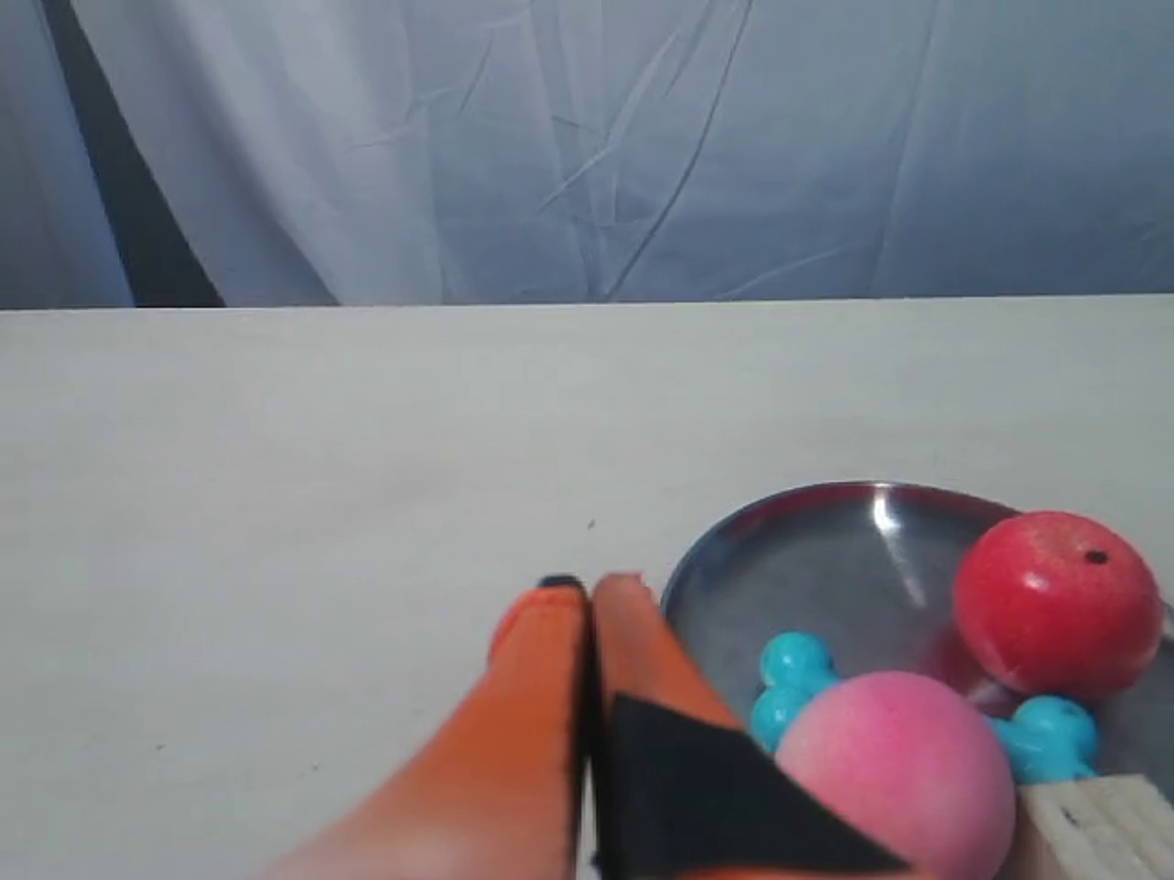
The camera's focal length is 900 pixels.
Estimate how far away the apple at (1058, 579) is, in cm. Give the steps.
Real span: about 7.4 cm
Edges: (1058, 512), (1058, 693)
Apparent span = 693 - 512 = 181 px
Depth = focal length * real span / apparent span = 900 * 7.4 / 181 = 36.8 cm
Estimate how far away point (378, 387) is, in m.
0.566
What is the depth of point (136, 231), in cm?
78.4
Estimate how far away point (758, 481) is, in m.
0.507
